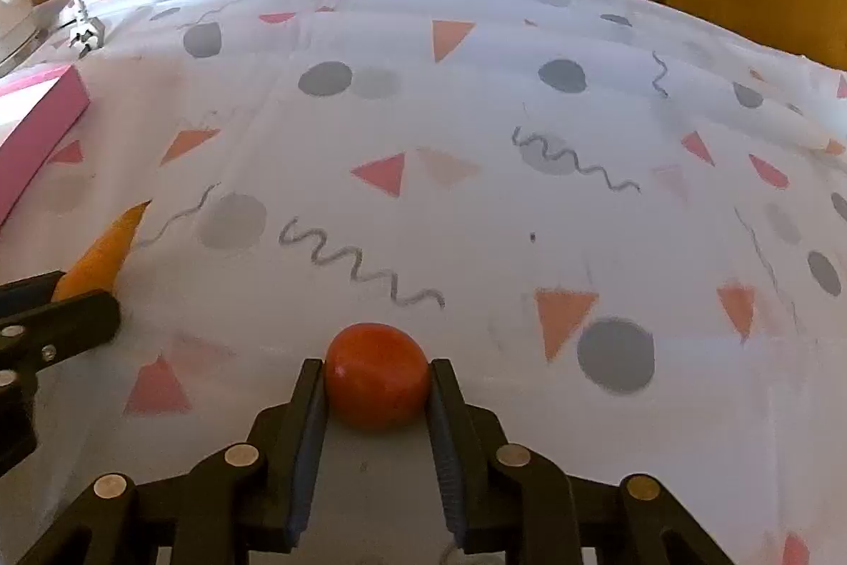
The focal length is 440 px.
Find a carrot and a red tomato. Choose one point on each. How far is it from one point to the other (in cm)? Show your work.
Carrot: at (97, 269), depth ≈ 13.5 cm
Red tomato: at (375, 366), depth ≈ 10.7 cm
Gap in the image plane ≈ 10.2 cm
Depth gap = 13.5 - 10.7 = 2.8 cm
Straight-line distance = √(gap in the image plane² + depth gap²) = √(10.2² + 2.8²) = 10.6 cm
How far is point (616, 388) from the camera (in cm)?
12.3
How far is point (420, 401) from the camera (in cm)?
10.9
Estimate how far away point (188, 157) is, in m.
0.198
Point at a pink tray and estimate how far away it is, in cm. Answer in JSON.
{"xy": [13, 108], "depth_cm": 23.1}
